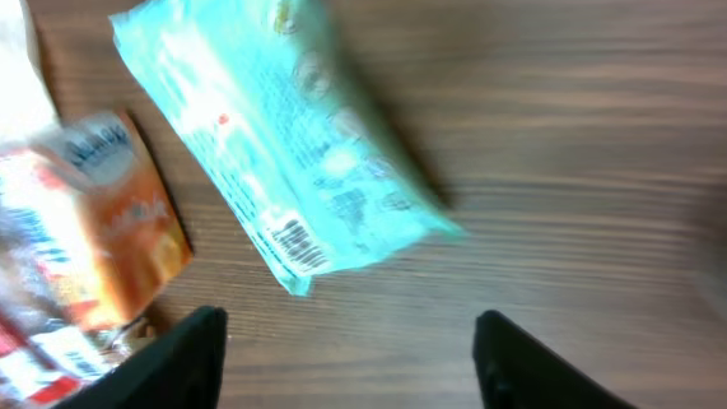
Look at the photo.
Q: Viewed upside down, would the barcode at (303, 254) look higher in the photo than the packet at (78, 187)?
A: Yes.
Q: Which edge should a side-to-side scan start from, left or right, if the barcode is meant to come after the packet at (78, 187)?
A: Left.
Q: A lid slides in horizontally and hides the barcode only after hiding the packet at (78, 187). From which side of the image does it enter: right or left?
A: Left.
